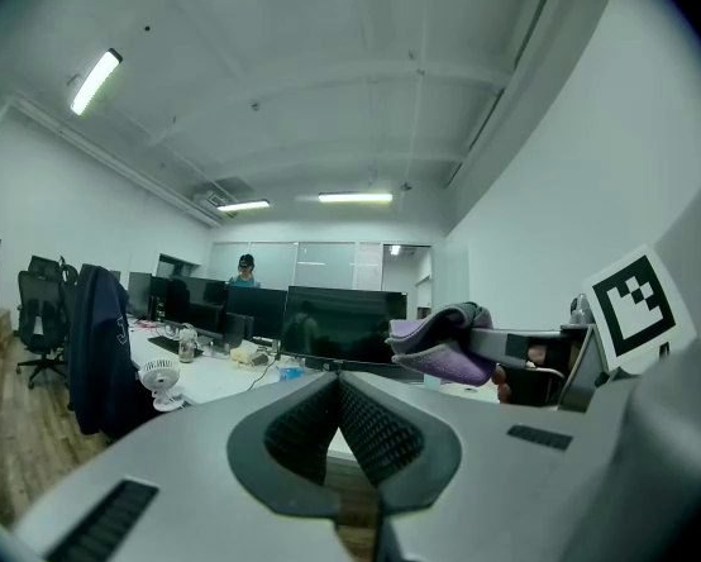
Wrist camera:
I want the depth gap: how far behind the cloth at (439,343) is the spot at (367,132) (meters)? Roughly is fine. Reply in plain English.
The depth of the spot at (367,132) exceeds that of the cloth at (439,343) by 2.3 m.

depth of the spot at (444,200)
In meters, please. Roughly is fine. Reply in plain English.
The spot at (444,200) sits 3.6 m from the camera.

How long would a straight line from the cloth at (439,343) to the spot at (442,224) be (meters)? Roughly is fine. Reply in plain English.
Measured point to point, the cloth at (439,343) and the spot at (442,224) are 4.0 m apart.

Tell me whether the spot at (227,365) is closer to the camera than the spot at (232,300). Reply YES or NO.
YES

How much farther than the spot at (339,149) is the spot at (442,224) from the camera (meters)? Roughly is fine. Reply in plain English.
Subtracting the depth of the spot at (339,149) from that of the spot at (442,224) gives 0.8 m.

What is the true 3D distance from the spot at (232,300) to the spot at (414,168) (meters)? Roughly is fine. Reply in plain English.
The distance of the spot at (232,300) from the spot at (414,168) is about 3.8 m.

How far from the camera would you say the spot at (414,168) is (meters)? Roughly is fine. Reply in plain English.
From the viewpoint of this photo, the spot at (414,168) is 3.3 m away.

